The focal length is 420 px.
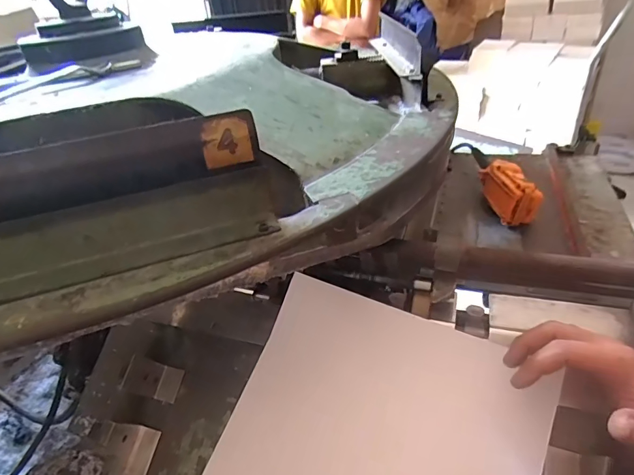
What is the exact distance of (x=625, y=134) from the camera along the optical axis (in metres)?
1.98

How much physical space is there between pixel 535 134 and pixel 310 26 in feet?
3.37

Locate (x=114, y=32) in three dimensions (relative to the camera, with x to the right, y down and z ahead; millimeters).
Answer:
(-322, -325, 665)

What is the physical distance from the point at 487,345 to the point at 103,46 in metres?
0.70

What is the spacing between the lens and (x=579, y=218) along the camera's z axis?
0.58m

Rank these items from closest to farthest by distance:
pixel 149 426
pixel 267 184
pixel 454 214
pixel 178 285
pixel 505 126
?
pixel 178 285
pixel 267 184
pixel 149 426
pixel 454 214
pixel 505 126

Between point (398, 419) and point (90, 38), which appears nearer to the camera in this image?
point (398, 419)

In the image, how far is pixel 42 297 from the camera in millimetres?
310

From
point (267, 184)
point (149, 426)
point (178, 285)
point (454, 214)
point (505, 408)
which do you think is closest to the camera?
point (178, 285)

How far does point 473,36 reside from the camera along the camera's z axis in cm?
209.3

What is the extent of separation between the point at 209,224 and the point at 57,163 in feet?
0.40

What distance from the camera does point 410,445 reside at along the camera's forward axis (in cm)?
43.1

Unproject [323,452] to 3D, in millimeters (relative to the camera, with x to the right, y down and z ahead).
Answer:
(6, 225, 439)

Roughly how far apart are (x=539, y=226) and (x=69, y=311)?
55.2 centimetres

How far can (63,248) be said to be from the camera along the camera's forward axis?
0.33 m

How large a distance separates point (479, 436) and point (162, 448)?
0.34 metres

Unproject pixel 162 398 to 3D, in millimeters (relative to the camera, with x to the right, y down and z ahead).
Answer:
(-182, 190, 494)

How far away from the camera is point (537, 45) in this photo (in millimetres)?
1769

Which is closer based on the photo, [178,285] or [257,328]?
[178,285]

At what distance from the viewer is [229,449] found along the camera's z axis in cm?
44.8

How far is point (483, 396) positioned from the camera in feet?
1.40

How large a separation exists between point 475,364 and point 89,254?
1.246 ft

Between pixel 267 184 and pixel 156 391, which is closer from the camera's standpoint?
pixel 267 184
